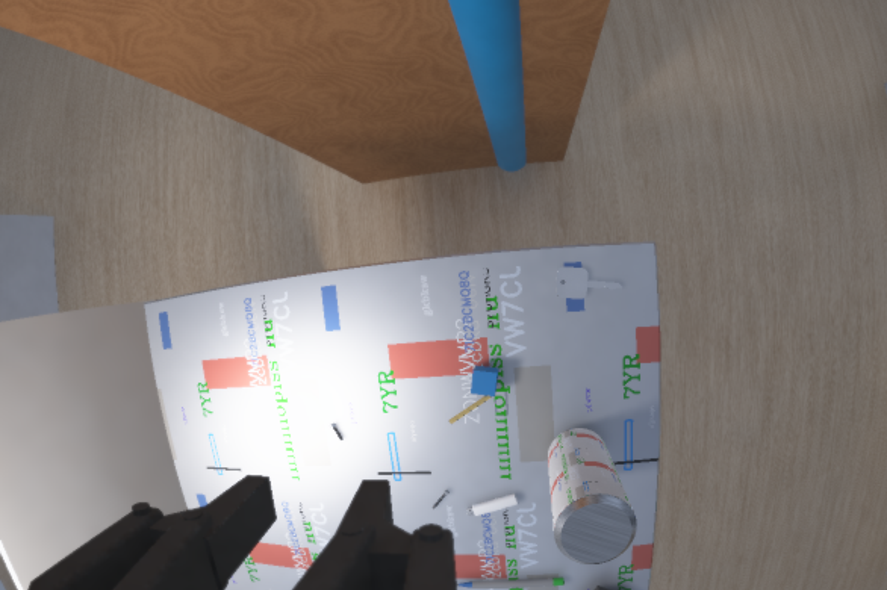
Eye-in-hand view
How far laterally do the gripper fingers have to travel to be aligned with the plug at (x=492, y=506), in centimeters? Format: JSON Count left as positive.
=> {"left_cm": -6.2}
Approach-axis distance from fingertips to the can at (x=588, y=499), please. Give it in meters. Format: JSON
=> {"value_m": 0.138}
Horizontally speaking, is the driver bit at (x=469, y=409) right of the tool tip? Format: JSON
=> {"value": true}
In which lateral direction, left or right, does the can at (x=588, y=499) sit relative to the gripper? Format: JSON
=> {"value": "right"}
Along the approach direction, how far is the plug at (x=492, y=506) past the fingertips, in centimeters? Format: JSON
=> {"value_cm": 27.2}
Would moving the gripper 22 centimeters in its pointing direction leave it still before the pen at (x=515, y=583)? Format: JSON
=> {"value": true}
